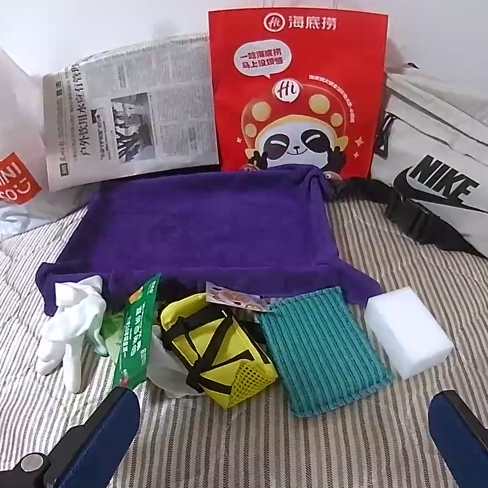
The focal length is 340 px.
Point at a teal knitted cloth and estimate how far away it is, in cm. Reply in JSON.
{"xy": [322, 349], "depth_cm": 29.8}
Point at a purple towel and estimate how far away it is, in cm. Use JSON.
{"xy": [206, 233], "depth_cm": 43.0}
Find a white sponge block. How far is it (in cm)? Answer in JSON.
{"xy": [410, 332], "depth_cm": 29.1}
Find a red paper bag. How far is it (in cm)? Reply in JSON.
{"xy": [297, 95], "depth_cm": 40.3}
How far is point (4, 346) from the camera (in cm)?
31.2
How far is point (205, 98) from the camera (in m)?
0.407
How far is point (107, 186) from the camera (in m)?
0.465
